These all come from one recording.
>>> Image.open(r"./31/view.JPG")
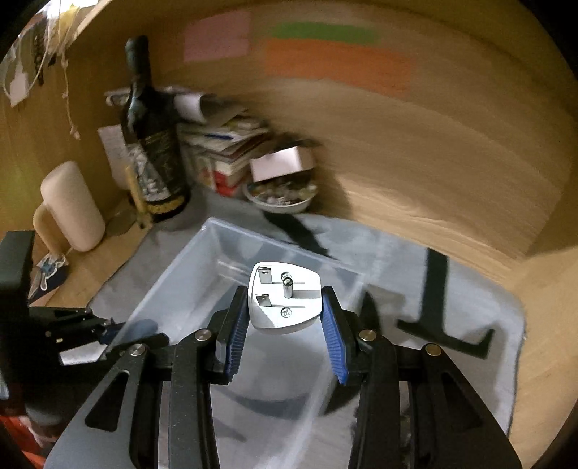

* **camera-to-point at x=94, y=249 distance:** 286 mm
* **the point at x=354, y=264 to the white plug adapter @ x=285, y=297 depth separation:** 165 mm
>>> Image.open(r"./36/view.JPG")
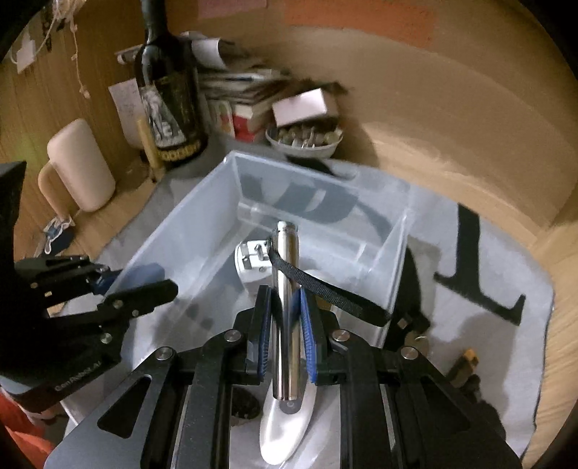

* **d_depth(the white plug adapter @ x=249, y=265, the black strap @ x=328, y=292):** 68 mm
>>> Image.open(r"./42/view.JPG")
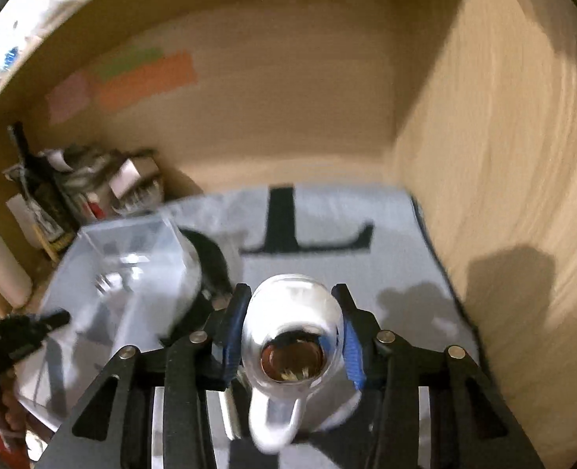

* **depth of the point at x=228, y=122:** 357 mm
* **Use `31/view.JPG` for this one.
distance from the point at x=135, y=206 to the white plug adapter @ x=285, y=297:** 393 mm
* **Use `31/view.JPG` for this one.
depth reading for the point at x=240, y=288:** 111 mm
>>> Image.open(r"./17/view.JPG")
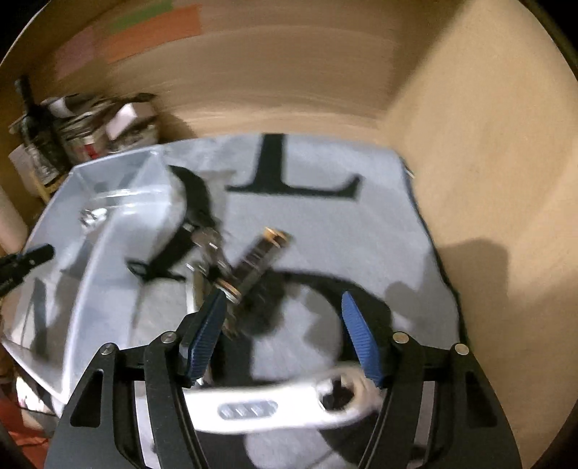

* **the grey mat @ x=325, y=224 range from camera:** 233 mm
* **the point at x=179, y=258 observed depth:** 204 mm
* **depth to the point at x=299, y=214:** 241 mm
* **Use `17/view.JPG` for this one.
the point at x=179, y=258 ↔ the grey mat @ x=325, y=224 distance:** 154 mm
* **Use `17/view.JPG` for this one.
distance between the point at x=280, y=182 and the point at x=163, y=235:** 153 mm
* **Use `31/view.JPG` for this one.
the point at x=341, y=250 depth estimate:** 288 mm
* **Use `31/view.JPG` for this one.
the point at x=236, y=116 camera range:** 313 mm
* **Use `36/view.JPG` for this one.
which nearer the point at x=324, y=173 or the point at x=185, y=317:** the point at x=185, y=317
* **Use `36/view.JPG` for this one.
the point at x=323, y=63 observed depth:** 238 mm
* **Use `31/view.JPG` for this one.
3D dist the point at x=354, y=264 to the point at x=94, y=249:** 420 mm
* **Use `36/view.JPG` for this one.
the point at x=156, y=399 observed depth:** 44 mm
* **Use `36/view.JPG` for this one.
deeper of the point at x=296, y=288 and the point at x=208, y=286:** the point at x=208, y=286
